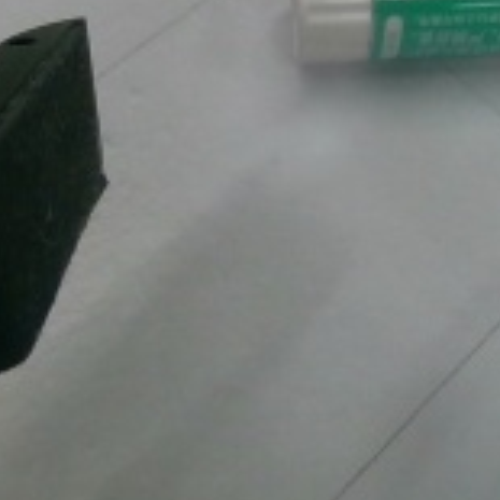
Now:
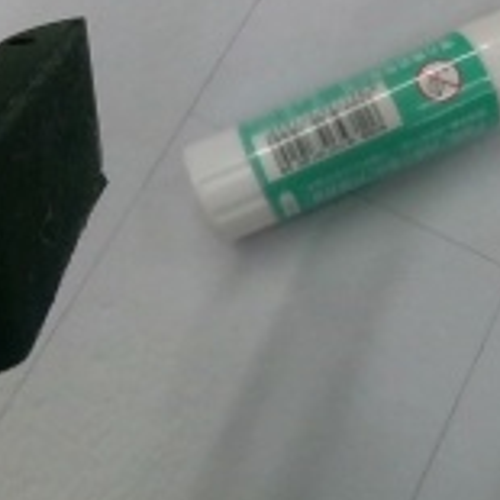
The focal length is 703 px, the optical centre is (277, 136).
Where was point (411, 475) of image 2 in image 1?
[427, 378]
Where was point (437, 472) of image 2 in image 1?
[458, 384]
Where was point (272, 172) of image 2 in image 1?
out of view
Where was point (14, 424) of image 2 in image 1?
out of view
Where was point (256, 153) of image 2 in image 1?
out of view
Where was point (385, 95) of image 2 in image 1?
out of view
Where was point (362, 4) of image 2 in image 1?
out of view
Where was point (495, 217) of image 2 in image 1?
out of view
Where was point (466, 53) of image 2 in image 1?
out of view
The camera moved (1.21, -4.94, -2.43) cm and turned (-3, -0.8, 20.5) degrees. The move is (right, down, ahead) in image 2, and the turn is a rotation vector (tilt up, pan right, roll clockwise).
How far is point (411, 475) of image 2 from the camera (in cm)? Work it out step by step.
In image 1: (427, 378)
Lens distortion: small
Corrected for the turn = (427, 378) rotated by (3, 0.8, -20.5) degrees = (503, 271)
Shift in y = 271 - 475 = -204 px
Pixels from centre = 271 - 136 = 135 px
Depth = (focal length × move down - pixels from centre × move ahead) / shift = (703 × (-4.94) - 135 × (-2.43)) / (-204) = (-3472.82 - (-328.05)) / (-204) = -3144.77 / (-204) = 15.4 cm
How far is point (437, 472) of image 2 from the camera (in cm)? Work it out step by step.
In image 1: (458, 384)
Lens distortion: small
Corrected for the turn = (458, 384) rotated by (3, 0.8, -20.5) degrees = (534, 266)
Shift in y = 266 - 472 = -206 px
Pixels from centre = 266 - 136 = 130 px
Depth = (focal length × move down - pixels from centre × move ahead) / shift = (703 × (-4.94) - 130 × (-2.43)) / (-206) = (-3472.82 - (-315.9)) / (-206) = -3156.92 / (-206) = 15.3 cm
